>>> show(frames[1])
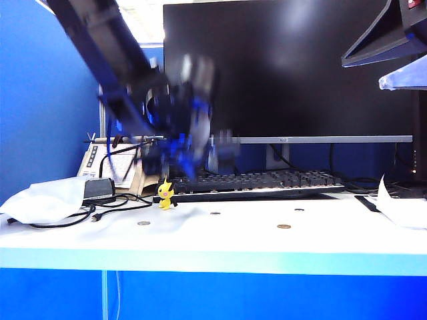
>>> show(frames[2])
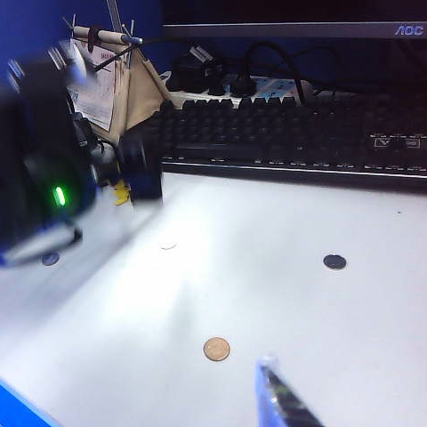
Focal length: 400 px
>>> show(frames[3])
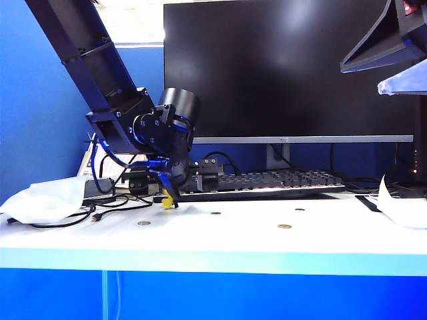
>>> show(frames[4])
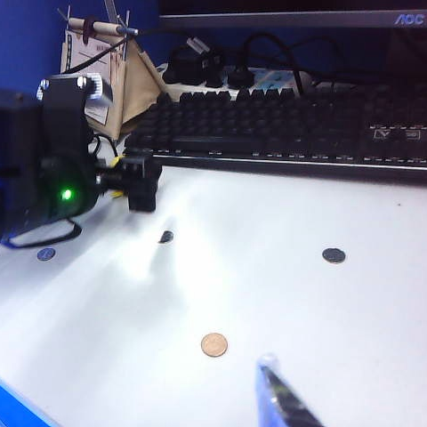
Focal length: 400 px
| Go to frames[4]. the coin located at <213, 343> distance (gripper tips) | 0.234 m |
